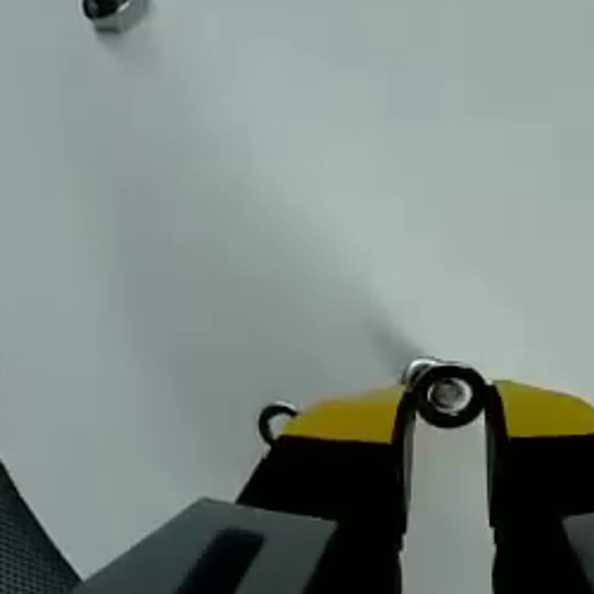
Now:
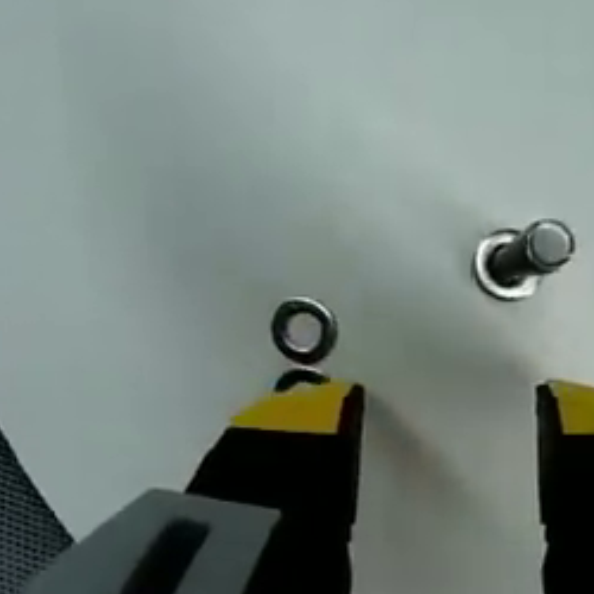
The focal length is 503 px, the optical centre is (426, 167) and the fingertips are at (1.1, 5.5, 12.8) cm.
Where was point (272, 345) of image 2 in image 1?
[257, 434]
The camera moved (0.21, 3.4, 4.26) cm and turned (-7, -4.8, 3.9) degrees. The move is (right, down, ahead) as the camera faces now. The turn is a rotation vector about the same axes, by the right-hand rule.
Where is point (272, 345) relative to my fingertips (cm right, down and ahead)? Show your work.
Same point in image 1: (257, 434)
Lens distortion: too large to triangulate
Estimated depth ≈ 13.8 cm
Right of the camera ≈ -4.6 cm
Down from the camera ≈ 5.3 cm
From the fingertips = (right, down, depth) − fingertips = (-4.6, 5.3, 13.8) − (1.1, 5.5, 12.8) = (-5.7, -0.2, 1.0) cm
Would the fingertips close on that exact spot? no
